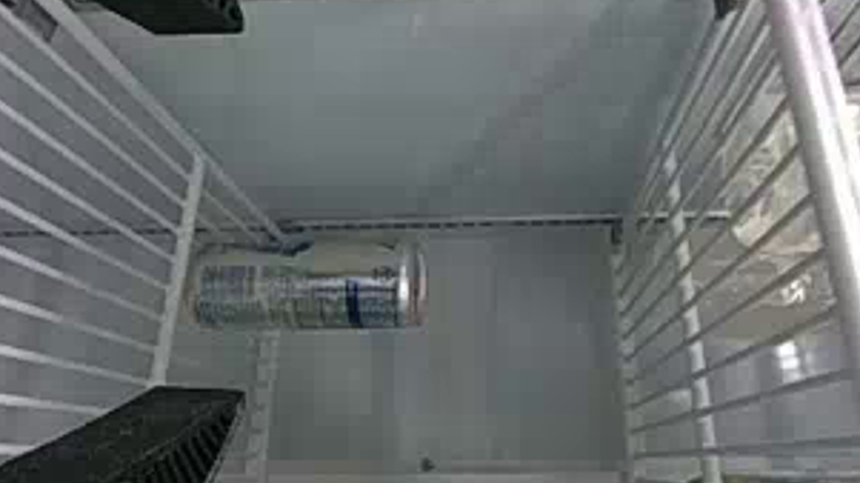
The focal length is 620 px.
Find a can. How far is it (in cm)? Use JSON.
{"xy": [347, 287], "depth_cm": 35.1}
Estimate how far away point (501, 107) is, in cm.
34.9
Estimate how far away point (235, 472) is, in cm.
45.6
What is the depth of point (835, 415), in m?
0.480
